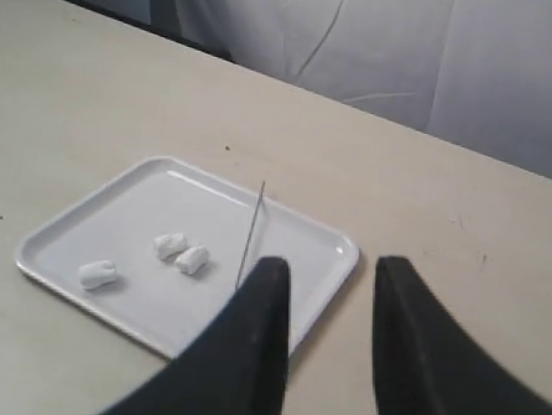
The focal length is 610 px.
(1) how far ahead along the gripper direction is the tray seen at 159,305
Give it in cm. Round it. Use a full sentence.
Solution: Along where the gripper points, the separation between its tips and the tray seen at 159,305 is 32 centimeters.
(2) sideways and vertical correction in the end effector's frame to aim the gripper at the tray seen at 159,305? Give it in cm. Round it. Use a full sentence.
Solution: The alignment correction needed for the tray seen at 159,305 in the end effector's frame is 14 centimeters left and 23 centimeters down.
